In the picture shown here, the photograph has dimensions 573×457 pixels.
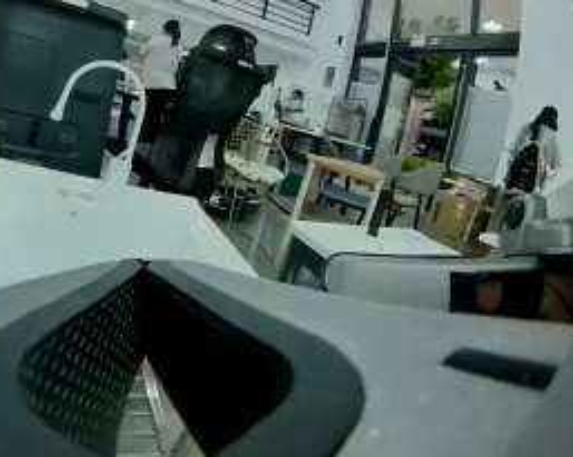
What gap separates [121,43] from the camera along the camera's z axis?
92.8cm

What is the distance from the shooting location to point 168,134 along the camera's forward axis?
1351 mm

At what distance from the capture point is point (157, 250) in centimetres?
65.6

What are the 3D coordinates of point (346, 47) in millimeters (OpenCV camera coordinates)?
(1416, -3460, 6404)

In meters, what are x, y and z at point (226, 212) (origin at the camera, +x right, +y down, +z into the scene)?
(-0.473, -0.115, 2.771)

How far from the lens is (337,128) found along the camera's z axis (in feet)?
21.793

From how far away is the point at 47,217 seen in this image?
573 mm

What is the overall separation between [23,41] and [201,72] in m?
0.716

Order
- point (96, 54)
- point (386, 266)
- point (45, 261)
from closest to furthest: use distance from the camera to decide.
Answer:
1. point (386, 266)
2. point (45, 261)
3. point (96, 54)

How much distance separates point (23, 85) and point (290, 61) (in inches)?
257.40

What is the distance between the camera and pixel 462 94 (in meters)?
5.195

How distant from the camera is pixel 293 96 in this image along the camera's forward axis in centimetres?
640.9

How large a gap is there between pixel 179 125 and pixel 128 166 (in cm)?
65.2

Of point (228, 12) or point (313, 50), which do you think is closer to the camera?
point (228, 12)

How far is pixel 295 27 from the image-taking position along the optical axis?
20.835 ft

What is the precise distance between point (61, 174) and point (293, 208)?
1.083m

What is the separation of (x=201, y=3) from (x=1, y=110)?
547.8cm

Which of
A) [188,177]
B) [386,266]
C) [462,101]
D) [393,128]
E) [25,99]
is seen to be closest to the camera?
[386,266]

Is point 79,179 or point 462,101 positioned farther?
point 462,101

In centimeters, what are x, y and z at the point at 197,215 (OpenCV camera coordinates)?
(-23.2, -2.9, 90.3)

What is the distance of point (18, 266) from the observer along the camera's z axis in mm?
413

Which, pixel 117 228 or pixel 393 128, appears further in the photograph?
pixel 393 128

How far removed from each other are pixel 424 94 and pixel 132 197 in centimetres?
608.5
